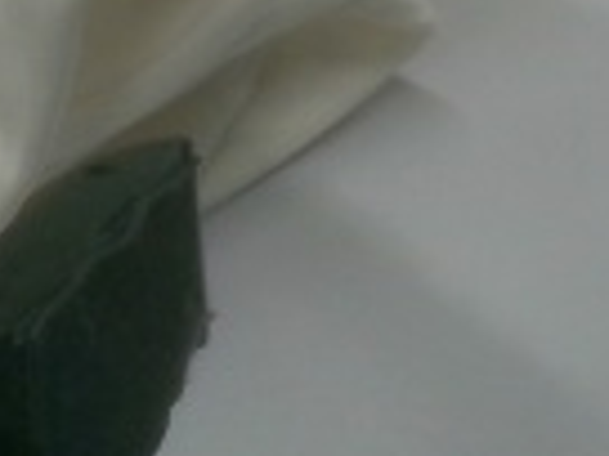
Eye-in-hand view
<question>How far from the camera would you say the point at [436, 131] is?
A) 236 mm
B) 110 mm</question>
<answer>A) 236 mm</answer>
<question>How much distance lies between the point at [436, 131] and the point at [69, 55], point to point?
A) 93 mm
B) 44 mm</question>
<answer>A) 93 mm</answer>
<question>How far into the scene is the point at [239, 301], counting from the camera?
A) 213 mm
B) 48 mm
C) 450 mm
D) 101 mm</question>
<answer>A) 213 mm</answer>
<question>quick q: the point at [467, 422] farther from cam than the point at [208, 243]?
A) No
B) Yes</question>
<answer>A) No</answer>
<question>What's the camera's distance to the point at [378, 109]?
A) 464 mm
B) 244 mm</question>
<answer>B) 244 mm</answer>
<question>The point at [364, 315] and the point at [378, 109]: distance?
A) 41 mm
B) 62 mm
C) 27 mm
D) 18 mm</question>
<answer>B) 62 mm</answer>
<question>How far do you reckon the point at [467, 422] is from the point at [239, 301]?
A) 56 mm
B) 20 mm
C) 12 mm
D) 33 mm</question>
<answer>A) 56 mm</answer>
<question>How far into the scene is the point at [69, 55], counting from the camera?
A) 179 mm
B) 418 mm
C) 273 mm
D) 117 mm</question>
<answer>A) 179 mm</answer>
